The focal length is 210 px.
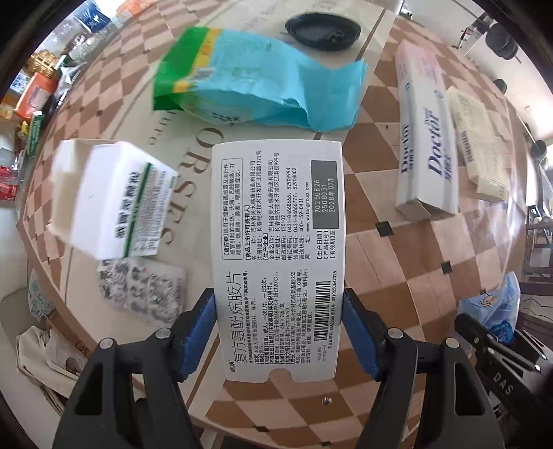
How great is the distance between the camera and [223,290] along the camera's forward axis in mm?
117

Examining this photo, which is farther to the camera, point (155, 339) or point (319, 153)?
point (319, 153)

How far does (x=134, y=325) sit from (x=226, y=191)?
0.23m

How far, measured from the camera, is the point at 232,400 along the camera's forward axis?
0.20 m

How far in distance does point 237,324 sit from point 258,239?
5.3 cm

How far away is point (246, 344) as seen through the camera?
4.62 inches

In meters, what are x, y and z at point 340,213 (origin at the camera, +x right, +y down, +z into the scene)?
(0.037, -0.013, 0.123)

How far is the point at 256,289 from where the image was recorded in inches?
4.70

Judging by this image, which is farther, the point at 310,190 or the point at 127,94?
the point at 127,94

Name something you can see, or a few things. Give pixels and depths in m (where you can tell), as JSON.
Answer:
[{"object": "black lid", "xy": [323, 31]}, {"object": "foil blister sheet", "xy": [145, 294]}, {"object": "flat white pill box", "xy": [278, 255], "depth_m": 0.120}]

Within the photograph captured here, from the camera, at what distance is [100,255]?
0.19m

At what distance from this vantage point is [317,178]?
0.12 meters

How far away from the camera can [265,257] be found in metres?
0.12

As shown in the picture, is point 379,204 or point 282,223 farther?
point 379,204

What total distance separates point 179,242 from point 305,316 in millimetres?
173

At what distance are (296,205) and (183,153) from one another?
0.20 m

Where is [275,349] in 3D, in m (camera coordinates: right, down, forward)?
(-0.002, 0.072, 0.120)

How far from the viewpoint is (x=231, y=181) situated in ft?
0.39
